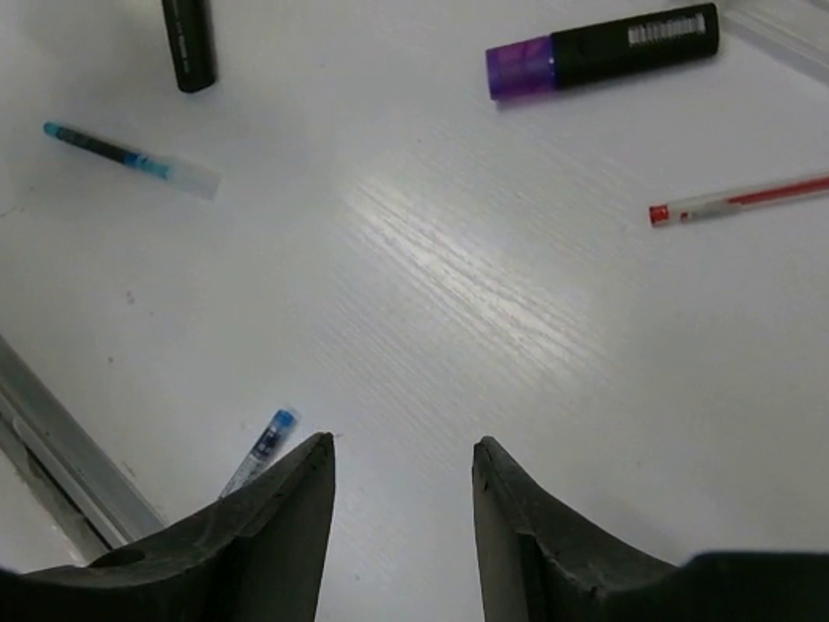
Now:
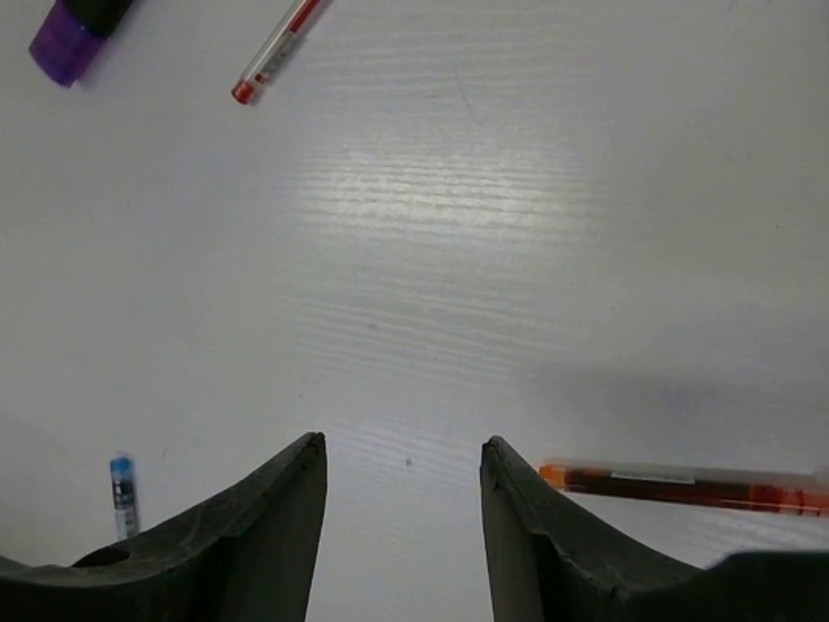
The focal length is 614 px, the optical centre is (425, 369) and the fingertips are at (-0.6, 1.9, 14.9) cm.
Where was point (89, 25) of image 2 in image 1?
[558, 67]
